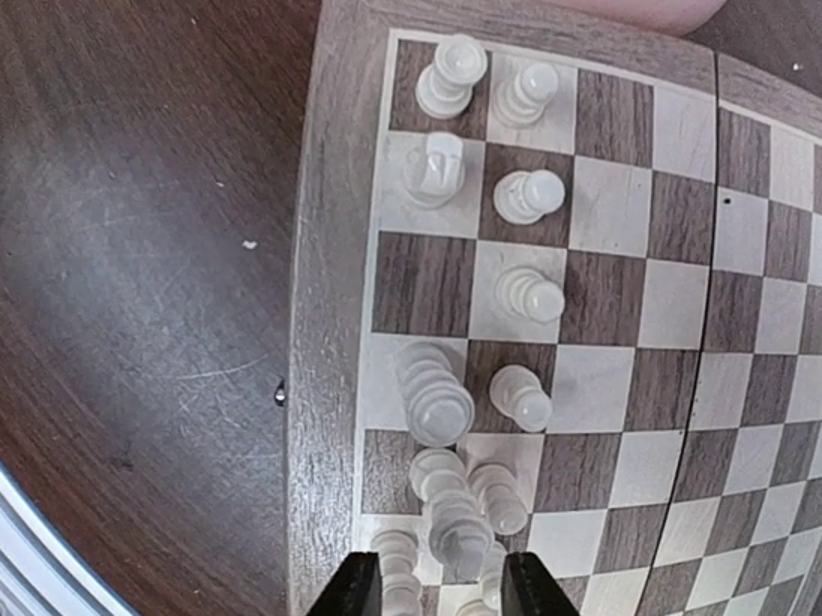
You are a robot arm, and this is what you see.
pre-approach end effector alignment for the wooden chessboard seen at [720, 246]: Right by 4.1 in / up by 1.6 in.
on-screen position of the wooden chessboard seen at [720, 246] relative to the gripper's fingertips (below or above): Above.
